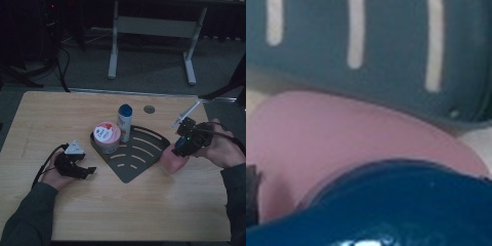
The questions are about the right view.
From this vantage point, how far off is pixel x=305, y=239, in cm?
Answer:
7cm
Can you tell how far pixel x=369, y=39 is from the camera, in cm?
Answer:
28cm
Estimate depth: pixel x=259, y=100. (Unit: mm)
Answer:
263mm
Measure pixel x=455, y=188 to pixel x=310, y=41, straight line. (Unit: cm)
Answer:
20cm
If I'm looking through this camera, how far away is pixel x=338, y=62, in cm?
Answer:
27cm
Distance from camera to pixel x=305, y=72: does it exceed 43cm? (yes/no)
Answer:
no
